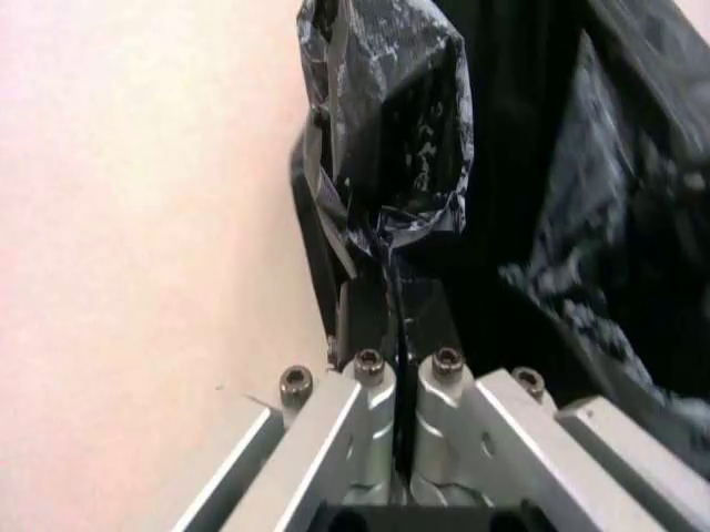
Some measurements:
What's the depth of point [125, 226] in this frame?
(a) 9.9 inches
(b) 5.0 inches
a
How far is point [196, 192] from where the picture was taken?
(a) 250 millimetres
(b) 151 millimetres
a
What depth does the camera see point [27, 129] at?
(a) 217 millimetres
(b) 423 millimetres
a
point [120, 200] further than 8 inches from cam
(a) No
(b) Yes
b
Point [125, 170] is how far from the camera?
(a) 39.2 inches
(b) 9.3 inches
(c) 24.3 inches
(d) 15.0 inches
b
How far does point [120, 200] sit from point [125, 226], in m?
0.015 metres
